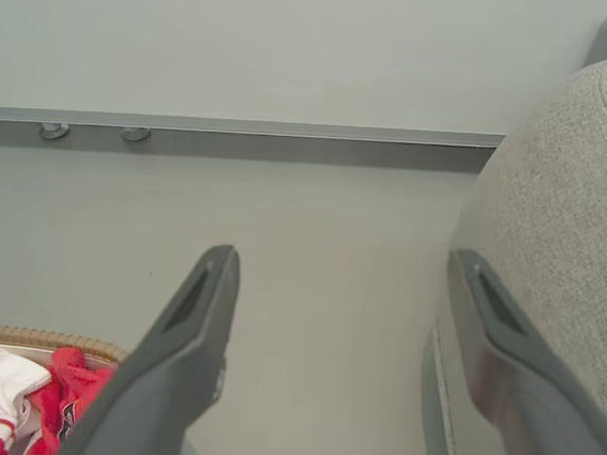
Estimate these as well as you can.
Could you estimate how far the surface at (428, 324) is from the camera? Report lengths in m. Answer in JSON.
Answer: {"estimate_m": 0.522}
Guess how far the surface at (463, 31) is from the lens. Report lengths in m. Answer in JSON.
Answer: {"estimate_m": 0.516}
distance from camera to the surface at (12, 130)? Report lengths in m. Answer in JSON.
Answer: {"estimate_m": 0.733}
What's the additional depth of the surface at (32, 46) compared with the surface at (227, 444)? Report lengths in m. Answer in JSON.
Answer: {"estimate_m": 0.123}
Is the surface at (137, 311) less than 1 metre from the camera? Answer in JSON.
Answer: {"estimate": true}
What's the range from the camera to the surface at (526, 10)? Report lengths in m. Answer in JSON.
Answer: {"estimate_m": 0.494}
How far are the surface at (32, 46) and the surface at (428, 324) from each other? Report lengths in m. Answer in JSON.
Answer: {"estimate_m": 0.515}
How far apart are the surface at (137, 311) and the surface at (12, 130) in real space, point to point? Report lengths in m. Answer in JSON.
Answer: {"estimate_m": 0.377}
